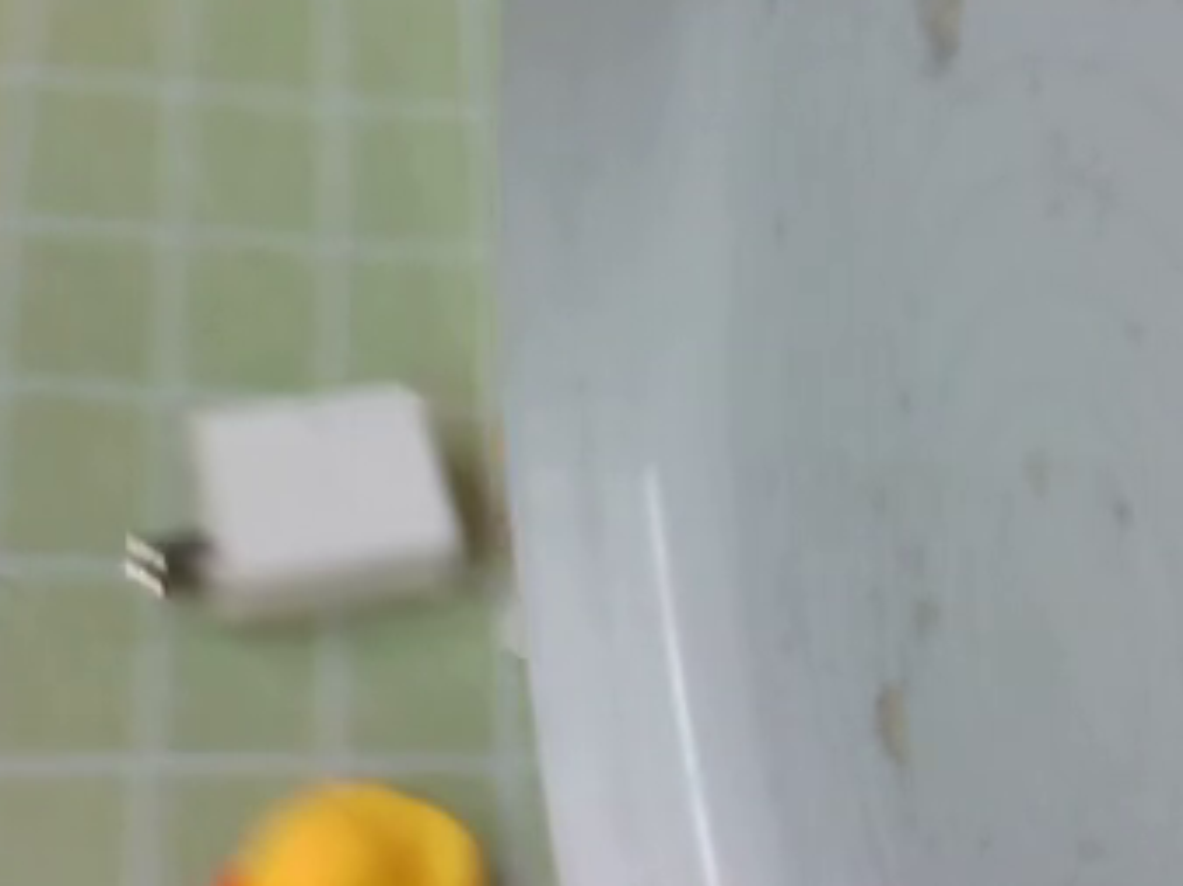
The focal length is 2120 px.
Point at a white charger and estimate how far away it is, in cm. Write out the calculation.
Position in the image: (323, 492)
Edges: (273, 397), (304, 612)
Span in pixels = √((304 − 273)² + (612 − 397)²) = 217 px
Physical span ≈ 4.8 cm
Distance = focal length × physical span ÷ span in pixels = 2120 × 4.8 ÷ 217 = 46.9 cm
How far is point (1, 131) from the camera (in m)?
0.525
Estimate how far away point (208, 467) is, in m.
0.459
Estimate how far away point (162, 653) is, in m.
0.463
